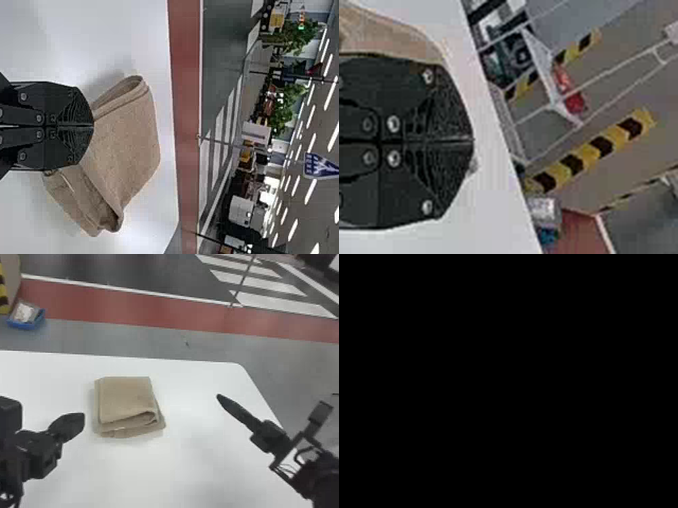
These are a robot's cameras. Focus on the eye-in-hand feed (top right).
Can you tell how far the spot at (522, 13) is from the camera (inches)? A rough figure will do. ~117 inches
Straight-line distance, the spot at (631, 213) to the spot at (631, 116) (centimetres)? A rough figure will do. ~201 centimetres
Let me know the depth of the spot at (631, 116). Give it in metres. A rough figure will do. ~2.29 metres
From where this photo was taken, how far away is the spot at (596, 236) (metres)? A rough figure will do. ~3.02 metres
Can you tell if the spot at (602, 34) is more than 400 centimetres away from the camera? no
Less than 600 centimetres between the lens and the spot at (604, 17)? yes
